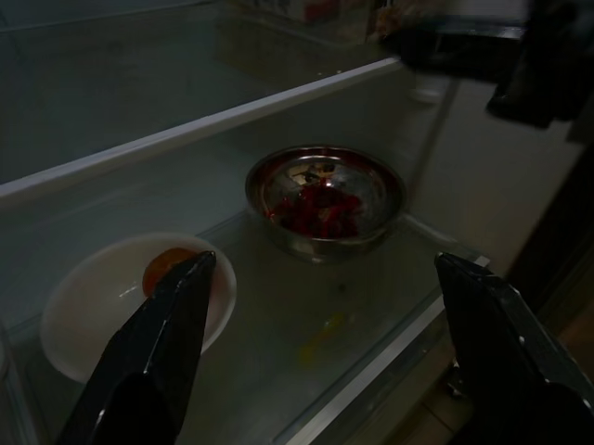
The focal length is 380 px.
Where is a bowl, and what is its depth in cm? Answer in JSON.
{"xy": [347, 171], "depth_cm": 47.4}
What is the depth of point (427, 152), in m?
0.45
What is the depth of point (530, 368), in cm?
6.6
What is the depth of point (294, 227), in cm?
45.1
